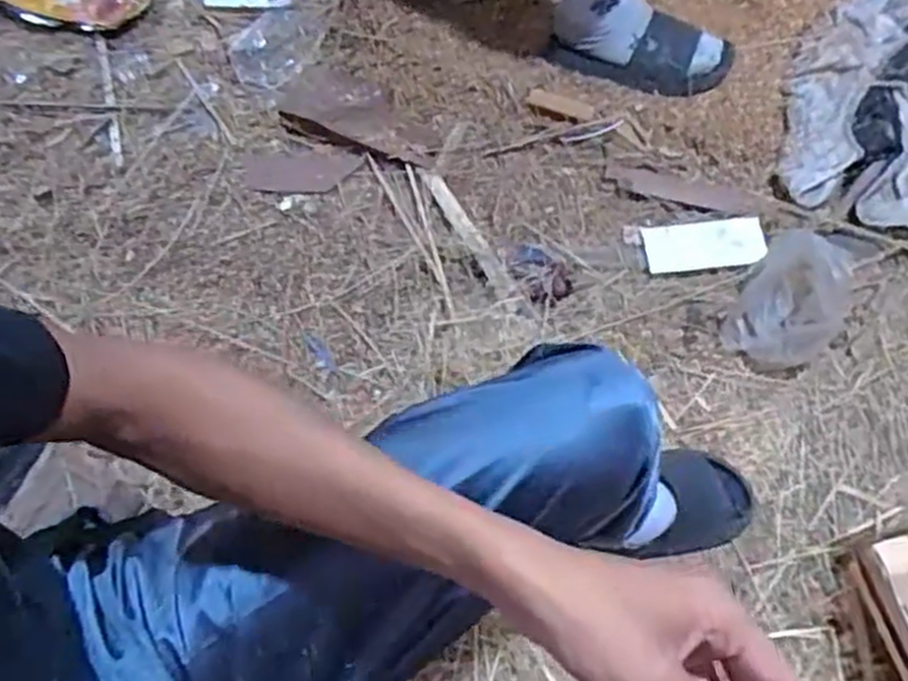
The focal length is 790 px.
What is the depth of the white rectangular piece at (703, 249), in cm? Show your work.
Edges: (644, 253), (765, 239)
True size: about 16.9 cm
Size in pixels = sqrt((765 - 644)^2 + (253 - 239)^2) = 122 px
Depth = focal length * true size / size in pixels = 790 * 16.9 / 122 = 109.4 cm
